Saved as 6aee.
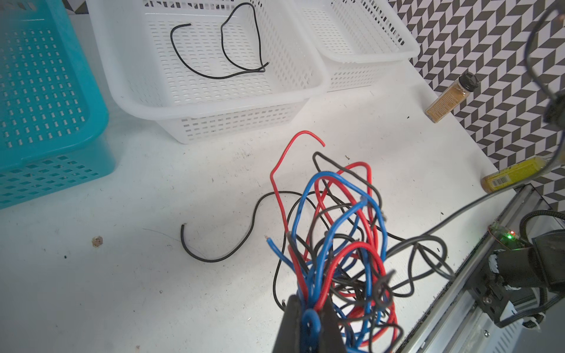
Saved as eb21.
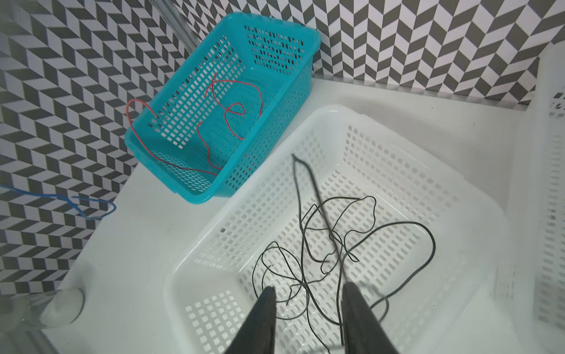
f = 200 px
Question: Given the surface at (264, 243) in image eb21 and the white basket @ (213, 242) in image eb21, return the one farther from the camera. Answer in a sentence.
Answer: Comparing how far the surface at (264, 243) in image eb21 and the white basket @ (213, 242) in image eb21 are from the camera, the farther is the surface at (264, 243) in image eb21.

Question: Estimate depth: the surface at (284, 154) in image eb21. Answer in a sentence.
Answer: The surface at (284, 154) in image eb21 sits 0.284 m from the camera.

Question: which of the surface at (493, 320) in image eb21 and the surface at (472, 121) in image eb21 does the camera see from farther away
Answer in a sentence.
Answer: Between the surface at (472, 121) in image eb21 and the surface at (493, 320) in image eb21, the one that lies farther from the camera is the surface at (472, 121) in image eb21.

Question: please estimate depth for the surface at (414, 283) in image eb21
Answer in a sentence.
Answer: The camera is separated from the surface at (414, 283) in image eb21 by 0.271 m.

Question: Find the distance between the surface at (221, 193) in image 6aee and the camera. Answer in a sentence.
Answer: Measured from the camera, the surface at (221, 193) in image 6aee is 0.301 m away.

